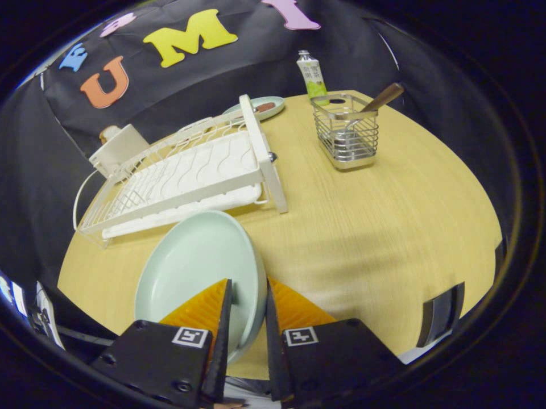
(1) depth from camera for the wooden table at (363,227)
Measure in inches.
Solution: The camera is 7.1 inches from the wooden table at (363,227).
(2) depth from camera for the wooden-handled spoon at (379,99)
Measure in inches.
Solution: The camera is 6.0 inches from the wooden-handled spoon at (379,99).
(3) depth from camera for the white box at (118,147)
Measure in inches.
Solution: The camera is 15.6 inches from the white box at (118,147).
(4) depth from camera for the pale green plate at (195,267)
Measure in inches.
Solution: The camera is 6.9 inches from the pale green plate at (195,267).
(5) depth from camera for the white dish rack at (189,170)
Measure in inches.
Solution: The camera is 12.9 inches from the white dish rack at (189,170).
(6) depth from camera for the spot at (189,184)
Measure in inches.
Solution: The camera is 11.7 inches from the spot at (189,184).
